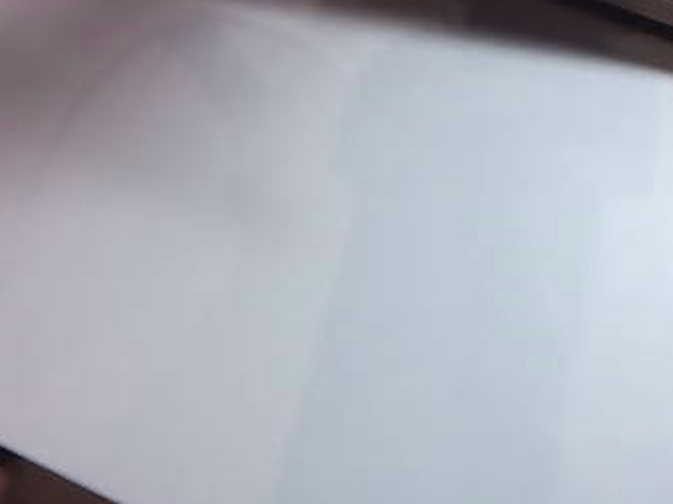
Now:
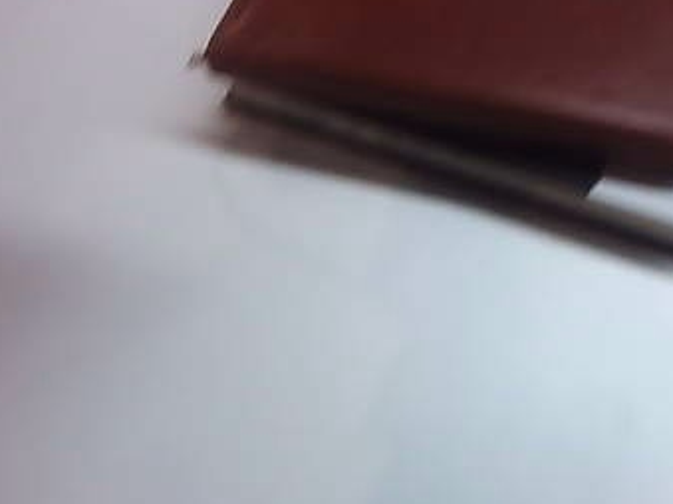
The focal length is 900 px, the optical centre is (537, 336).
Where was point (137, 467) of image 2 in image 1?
[217, 330]
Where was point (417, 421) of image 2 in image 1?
[528, 295]
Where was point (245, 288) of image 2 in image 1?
[333, 131]
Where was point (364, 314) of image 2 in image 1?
[468, 166]
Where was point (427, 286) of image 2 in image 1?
[543, 135]
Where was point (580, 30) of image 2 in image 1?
out of view
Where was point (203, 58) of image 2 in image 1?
out of view
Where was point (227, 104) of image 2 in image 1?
out of view
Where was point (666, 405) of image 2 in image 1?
out of view
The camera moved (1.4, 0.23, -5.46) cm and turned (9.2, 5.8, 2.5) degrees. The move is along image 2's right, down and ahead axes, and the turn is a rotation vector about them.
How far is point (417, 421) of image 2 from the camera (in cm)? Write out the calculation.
Match in image 1: (528, 295)
Lens distortion: small
Corrected for the turn = (528, 295) rotated by (-9.2, -5.8, -2.5) degrees = (437, 443)
Disparity in y = 443 − 421 = 22 px
Pixels from centre = 443 − 336 = 107 px
Depth = (focal length × move down − pixels from centre × move ahead) / disparity = (900 × 0.23 − 107 × (-5.46)) / 22 = (207 − (-584.22)) / 22 = 791.22 / 22 = 36.0 cm
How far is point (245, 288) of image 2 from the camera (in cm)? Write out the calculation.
Match in image 1: (333, 131)
Lens distortion: small
Corrected for the turn = (333, 131) rotated by (-9.2, -5.8, -2.5) degrees = (235, 286)
Disparity in x = 235 − 245 = -10 px
Pixels from centre = 235 − 537 = -302 px
Depth = (focal length × move right − pixels from centre × move ahead) / disparity = (900 × 1.4 − (-302) × (-5.46)) / (-10) = (1260 − 1648.92) / (-10) = -388.92 / (-10) = 38.9 cm
